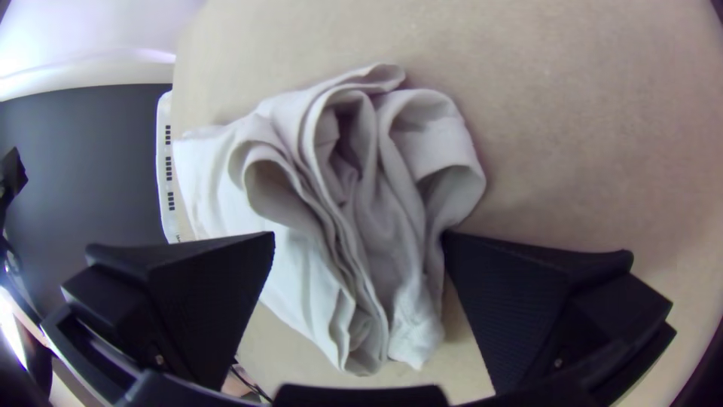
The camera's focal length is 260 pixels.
distance from camera to the spot at pixel column 230, row 26? A rough figure will do. Reply in plain English. Answer: Estimated at 24 centimeters.
Compute the depth of the spot at pixel column 358, row 114 in camera coordinates. A rough figure will do. Reply in plain English. Answer: Approximately 9 centimeters.
Estimate how far the spot at pixel column 428, row 281 lies from the spot at pixel column 571, row 139 in the physical scene. A rough figure will do. Reply in plain English. Answer: That's roughly 8 centimeters.
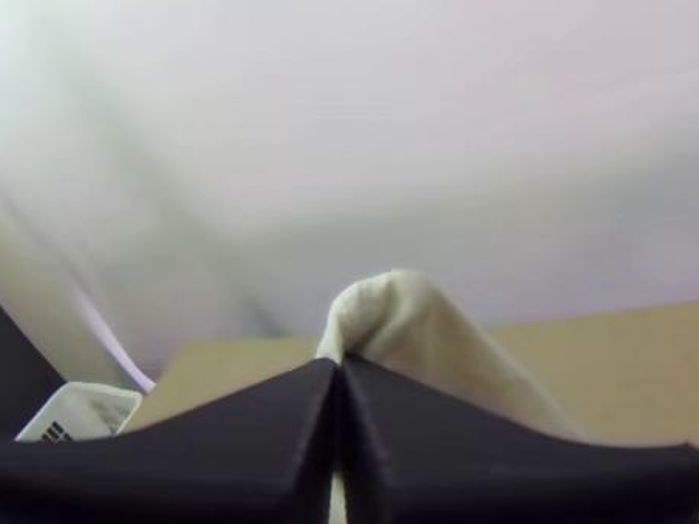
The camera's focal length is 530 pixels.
distance from camera to the spot at pixel column 286, row 404? A rough figure will do. Reply in plain English. Answer: Estimated at 7 centimeters.
Compute the depth of the spot at pixel column 671, row 161 in camera coordinates. A rough figure will do. Reply in plain English. Answer: Approximately 49 centimeters.
Estimate how far the spot at pixel column 671, row 161 lies from the spot at pixel column 656, row 62 in the physical scene. A rough figure will do. Reply in plain English. Answer: That's roughly 11 centimeters.
